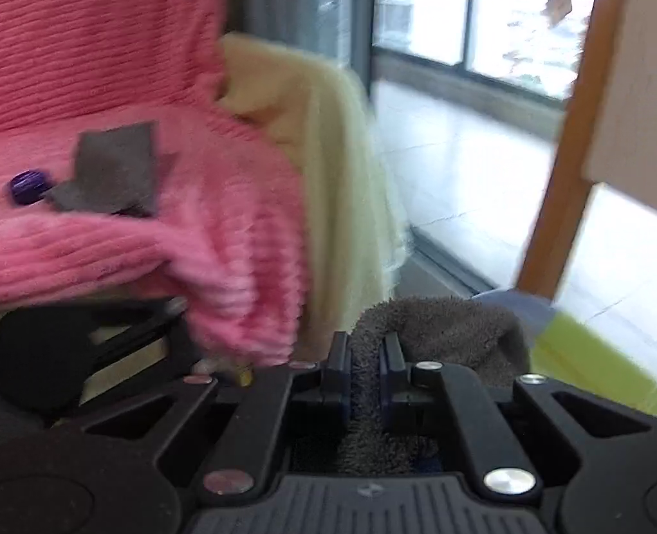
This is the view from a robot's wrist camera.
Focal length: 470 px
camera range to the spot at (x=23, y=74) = 731mm
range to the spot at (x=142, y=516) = 51mm
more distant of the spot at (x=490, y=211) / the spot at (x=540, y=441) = the spot at (x=490, y=211)
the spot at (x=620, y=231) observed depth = 1430mm
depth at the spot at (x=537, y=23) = 2124mm
